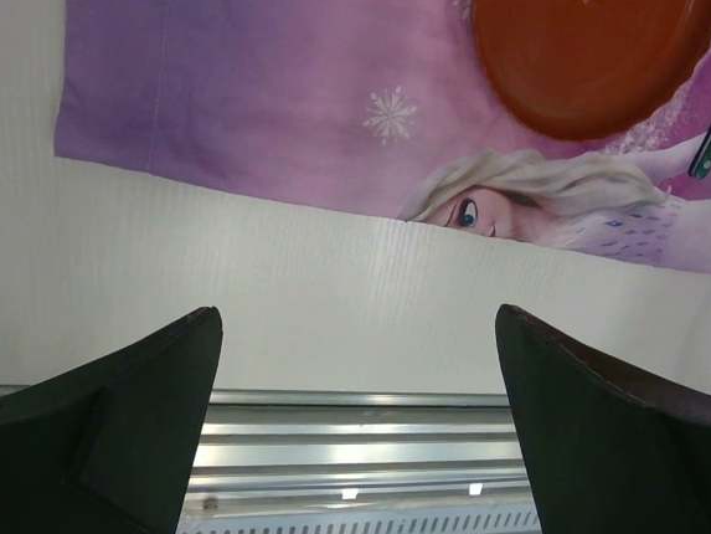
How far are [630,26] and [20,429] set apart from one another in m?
0.38

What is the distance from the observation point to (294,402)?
36.6 centimetres

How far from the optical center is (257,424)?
36.4cm

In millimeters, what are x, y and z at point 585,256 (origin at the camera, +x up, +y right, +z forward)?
(8, 179, 377)

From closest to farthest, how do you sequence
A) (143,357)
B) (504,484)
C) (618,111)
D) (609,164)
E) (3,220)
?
(143,357) < (3,220) < (618,111) < (609,164) < (504,484)

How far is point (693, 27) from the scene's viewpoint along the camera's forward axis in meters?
0.31

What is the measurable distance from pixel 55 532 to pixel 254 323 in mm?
260

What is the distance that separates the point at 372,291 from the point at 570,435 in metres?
0.25

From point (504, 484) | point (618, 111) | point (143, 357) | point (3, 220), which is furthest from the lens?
point (504, 484)

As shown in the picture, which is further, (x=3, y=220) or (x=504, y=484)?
(x=504, y=484)

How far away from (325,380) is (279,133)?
18.3 centimetres

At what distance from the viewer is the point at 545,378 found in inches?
4.34

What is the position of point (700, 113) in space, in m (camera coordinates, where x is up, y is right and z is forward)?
(0.112, 0.252, 0.349)

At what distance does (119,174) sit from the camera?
0.909 feet

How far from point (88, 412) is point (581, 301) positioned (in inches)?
15.24

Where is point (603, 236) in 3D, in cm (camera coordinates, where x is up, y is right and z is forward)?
(2.3, 18.9, 36.6)

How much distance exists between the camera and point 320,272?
32.9cm

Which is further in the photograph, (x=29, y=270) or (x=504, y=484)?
(x=504, y=484)

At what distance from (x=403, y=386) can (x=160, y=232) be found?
8.42 inches

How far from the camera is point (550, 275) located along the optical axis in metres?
0.38

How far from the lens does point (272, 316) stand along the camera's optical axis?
0.33 m

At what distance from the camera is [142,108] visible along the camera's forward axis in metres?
0.26

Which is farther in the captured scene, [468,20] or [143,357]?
[468,20]
